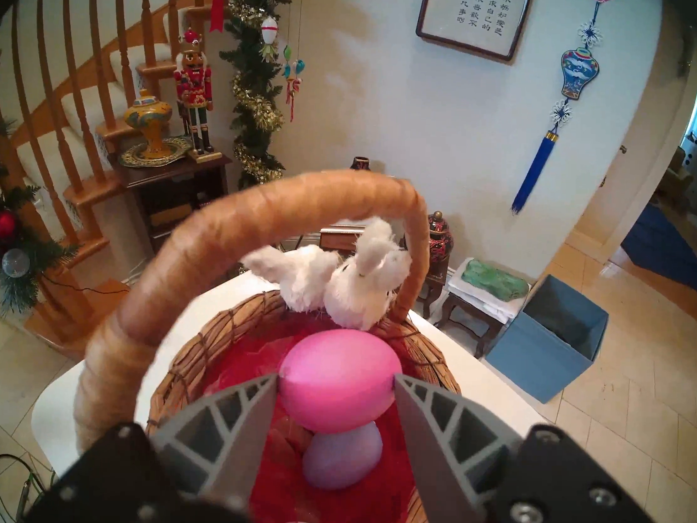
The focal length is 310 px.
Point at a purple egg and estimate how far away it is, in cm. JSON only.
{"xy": [336, 460], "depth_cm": 17.4}
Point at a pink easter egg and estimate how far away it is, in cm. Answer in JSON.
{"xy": [336, 374], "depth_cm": 11.5}
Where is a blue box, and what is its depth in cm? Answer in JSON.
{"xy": [548, 346], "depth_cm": 107.9}
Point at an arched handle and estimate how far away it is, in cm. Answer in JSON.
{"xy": [258, 216], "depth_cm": 6.5}
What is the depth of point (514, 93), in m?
0.98
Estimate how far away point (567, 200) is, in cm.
107.2
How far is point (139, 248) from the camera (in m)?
1.25
